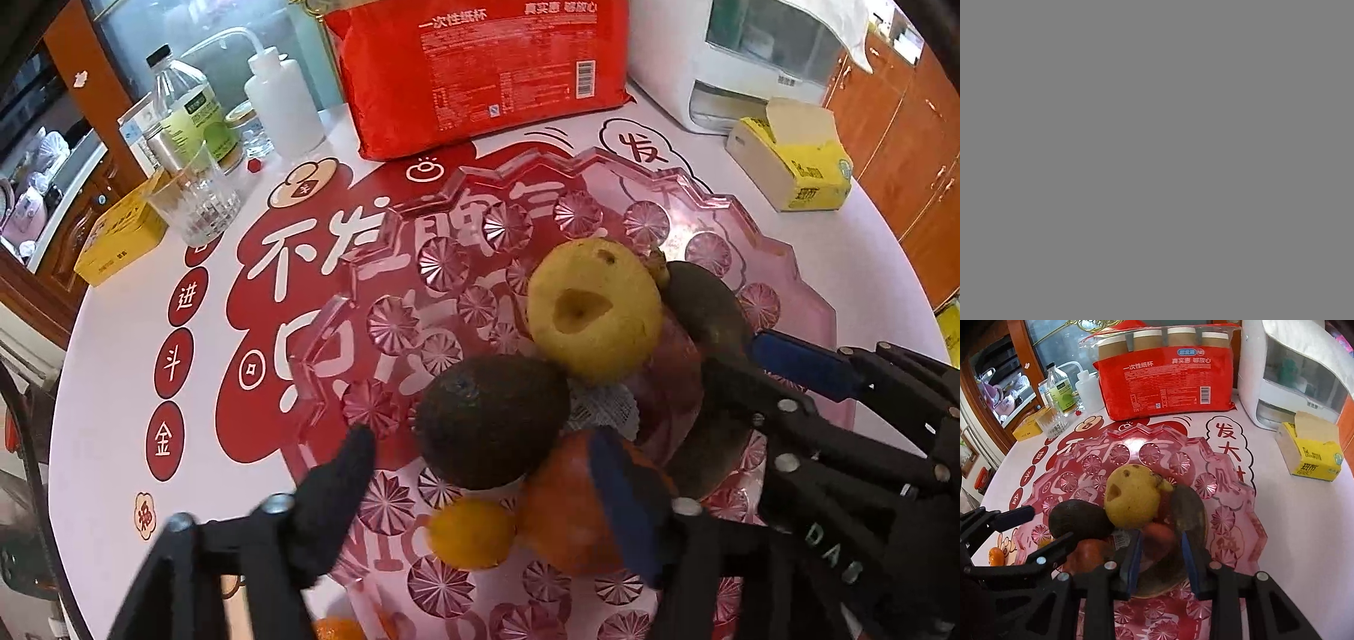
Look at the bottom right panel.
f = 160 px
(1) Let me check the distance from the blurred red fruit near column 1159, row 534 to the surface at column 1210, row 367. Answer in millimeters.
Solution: 308
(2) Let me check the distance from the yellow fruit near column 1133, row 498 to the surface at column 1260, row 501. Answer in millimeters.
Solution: 177
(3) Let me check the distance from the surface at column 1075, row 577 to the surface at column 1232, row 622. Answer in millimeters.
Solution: 77
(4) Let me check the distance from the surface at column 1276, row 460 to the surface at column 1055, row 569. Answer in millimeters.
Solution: 340
